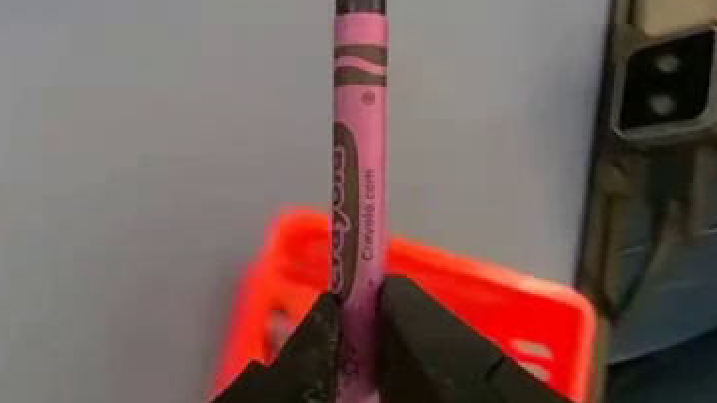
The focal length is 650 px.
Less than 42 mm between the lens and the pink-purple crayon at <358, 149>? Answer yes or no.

no

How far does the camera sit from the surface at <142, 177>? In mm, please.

209

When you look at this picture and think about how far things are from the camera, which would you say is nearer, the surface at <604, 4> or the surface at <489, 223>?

surface at <489, 223>

